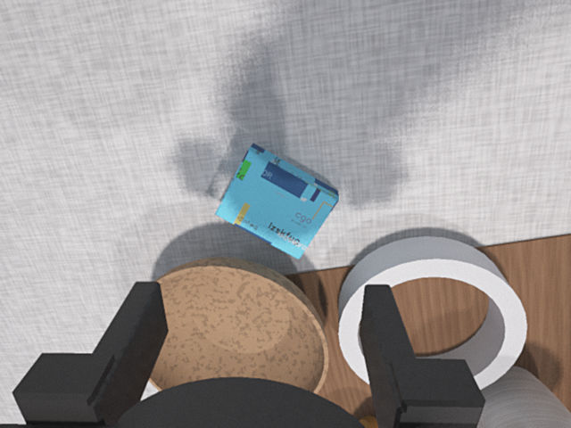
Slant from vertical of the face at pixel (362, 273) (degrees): 0
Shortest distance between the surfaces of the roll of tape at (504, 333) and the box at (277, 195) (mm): 32
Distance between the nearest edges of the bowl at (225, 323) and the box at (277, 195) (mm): 12
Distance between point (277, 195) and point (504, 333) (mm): 139
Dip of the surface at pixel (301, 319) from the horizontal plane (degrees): 39
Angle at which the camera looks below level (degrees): 65
